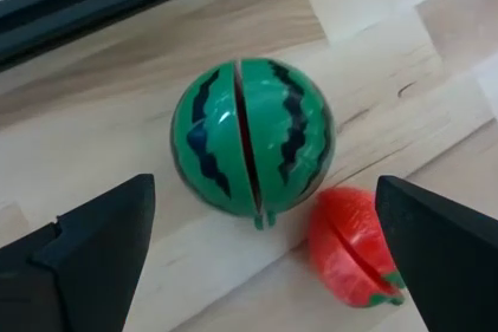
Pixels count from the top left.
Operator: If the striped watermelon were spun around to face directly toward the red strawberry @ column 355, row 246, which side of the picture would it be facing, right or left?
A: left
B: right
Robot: B
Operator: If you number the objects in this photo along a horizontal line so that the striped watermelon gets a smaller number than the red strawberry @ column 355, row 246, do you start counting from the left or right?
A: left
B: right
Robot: A
